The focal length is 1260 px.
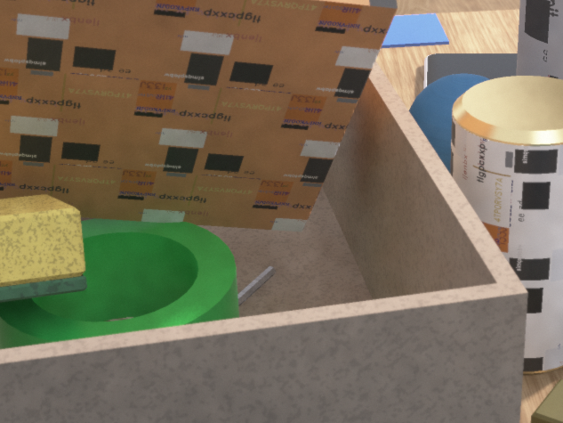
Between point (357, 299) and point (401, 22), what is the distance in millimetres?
392

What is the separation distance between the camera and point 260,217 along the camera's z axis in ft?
1.989

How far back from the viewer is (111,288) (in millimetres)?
613

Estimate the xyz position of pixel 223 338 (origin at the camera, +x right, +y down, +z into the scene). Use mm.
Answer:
(-18, 40, 399)

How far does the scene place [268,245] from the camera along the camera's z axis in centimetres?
67.8

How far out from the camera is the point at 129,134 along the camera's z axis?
54.5 centimetres

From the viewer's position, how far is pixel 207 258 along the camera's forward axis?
0.574 metres

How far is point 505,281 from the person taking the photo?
417 mm

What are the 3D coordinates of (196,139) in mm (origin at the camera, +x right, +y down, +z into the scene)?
(-37, -31, 551)

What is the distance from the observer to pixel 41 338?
20.58 inches

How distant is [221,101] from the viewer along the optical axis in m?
0.530

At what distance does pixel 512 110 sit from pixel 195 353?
0.201 m

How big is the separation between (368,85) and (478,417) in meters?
0.195

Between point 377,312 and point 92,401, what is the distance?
0.095 meters

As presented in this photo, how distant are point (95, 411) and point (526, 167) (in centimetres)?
21.2

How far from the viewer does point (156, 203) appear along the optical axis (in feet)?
1.938

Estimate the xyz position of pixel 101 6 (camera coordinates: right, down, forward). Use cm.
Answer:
(-6.8, -7.7, 47.7)
